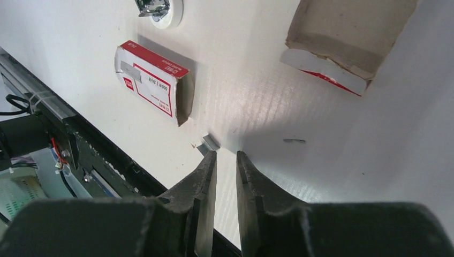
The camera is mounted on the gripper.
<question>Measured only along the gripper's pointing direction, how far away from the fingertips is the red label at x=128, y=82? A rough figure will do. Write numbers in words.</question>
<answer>Sixty-four millimetres</answer>
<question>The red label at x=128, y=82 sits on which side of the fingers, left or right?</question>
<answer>Left</answer>
